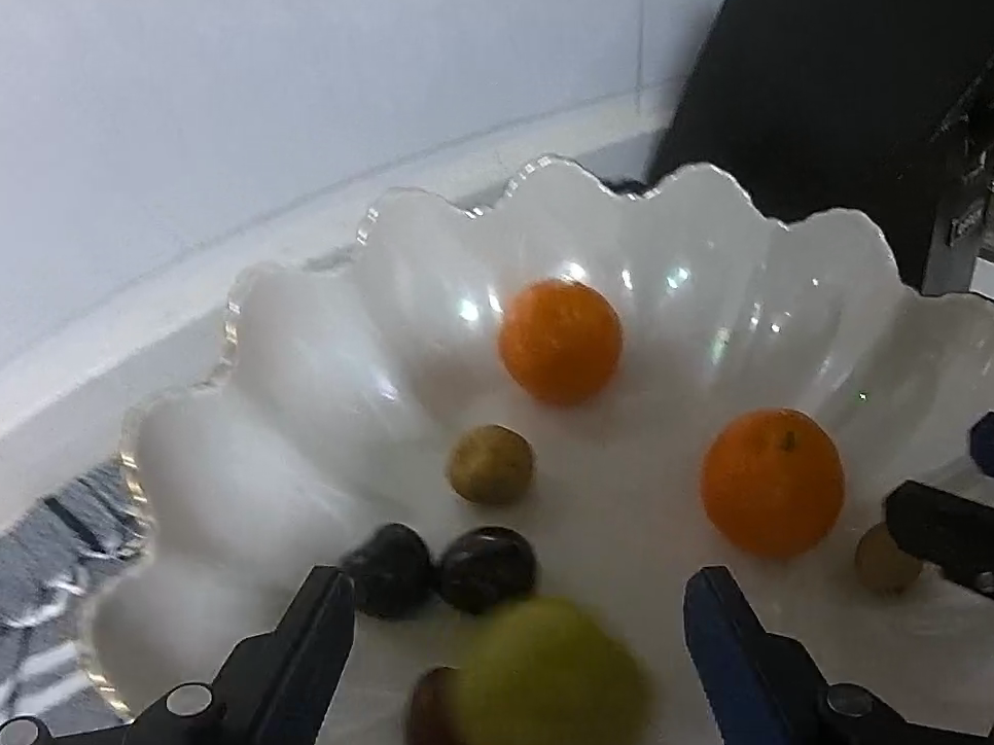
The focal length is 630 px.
Q: If the white scalloped bowl at pixel column 887, row 292 had to be moved to sit on the centre marker, should it go left or right?
A: left
Q: Which way does the white scalloped bowl at pixel column 887, row 292 travel if it's shoved outward, away from the photo's middle, left or right?
A: right
